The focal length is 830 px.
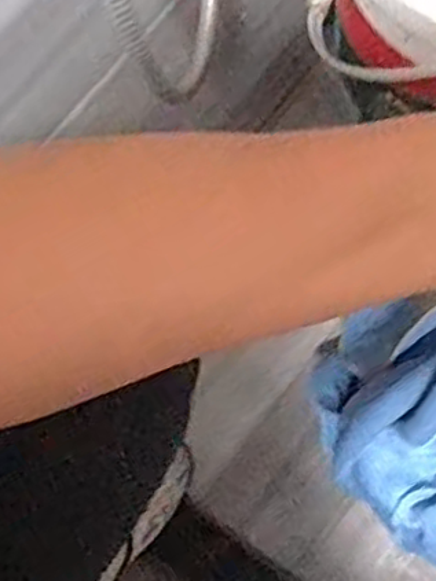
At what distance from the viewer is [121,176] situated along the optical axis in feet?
0.878

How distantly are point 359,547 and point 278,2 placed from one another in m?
0.507

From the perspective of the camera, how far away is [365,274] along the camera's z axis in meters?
0.273

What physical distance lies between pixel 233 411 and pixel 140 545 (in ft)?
0.547

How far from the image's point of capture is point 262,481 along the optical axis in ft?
2.567

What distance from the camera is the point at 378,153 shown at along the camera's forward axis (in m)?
0.263

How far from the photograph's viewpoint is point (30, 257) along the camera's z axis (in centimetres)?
26.4

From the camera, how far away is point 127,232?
0.868 ft

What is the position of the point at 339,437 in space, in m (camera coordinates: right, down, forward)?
(0.094, 0.115, 0.629)

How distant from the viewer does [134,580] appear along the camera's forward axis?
0.718 meters

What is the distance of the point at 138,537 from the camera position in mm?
669

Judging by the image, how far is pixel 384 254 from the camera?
270mm

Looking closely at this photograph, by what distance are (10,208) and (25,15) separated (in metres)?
0.302

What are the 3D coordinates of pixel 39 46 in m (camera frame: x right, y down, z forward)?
(-0.112, -0.154, 0.559)

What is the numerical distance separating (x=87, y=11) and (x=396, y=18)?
0.204m

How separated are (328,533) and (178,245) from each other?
0.557 meters

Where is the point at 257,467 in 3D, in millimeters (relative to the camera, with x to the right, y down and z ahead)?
(39, 172, 785)
